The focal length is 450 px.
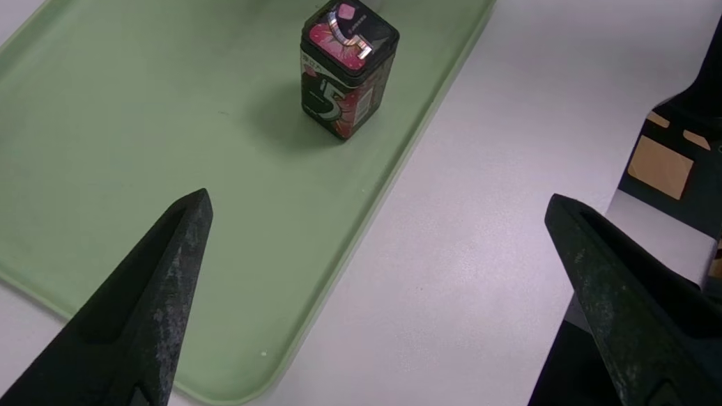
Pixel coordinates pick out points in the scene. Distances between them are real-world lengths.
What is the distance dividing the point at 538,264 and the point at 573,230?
0.205 m

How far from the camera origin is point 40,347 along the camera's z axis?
25.1 centimetres

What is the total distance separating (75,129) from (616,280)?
1.048 ft

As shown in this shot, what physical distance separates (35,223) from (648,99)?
0.441 m

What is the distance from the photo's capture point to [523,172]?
322 millimetres

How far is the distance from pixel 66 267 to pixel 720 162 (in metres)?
0.585

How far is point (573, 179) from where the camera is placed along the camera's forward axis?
0.324 meters

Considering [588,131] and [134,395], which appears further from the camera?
[588,131]

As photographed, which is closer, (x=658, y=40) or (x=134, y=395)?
(x=134, y=395)

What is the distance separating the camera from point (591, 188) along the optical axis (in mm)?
324

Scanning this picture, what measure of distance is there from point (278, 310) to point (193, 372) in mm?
60

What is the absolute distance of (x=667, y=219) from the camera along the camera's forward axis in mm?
435

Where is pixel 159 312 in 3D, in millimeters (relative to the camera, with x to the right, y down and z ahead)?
(-39, 21, 84)

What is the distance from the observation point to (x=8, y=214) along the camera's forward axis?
0.885ft

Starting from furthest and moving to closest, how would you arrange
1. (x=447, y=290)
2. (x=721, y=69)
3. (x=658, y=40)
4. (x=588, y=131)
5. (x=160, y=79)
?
(x=721, y=69)
(x=658, y=40)
(x=588, y=131)
(x=160, y=79)
(x=447, y=290)

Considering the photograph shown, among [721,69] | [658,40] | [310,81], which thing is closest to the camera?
[310,81]

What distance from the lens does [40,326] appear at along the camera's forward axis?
254 millimetres

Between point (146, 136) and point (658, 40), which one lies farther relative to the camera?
point (658, 40)

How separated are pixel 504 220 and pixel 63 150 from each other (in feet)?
0.973

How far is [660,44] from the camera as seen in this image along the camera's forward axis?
0.370m

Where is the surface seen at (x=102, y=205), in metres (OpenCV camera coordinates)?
(-0.164, 0.001, 0.278)

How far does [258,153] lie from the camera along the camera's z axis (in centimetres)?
30.1

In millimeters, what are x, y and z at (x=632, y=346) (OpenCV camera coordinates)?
(53, 28, 88)
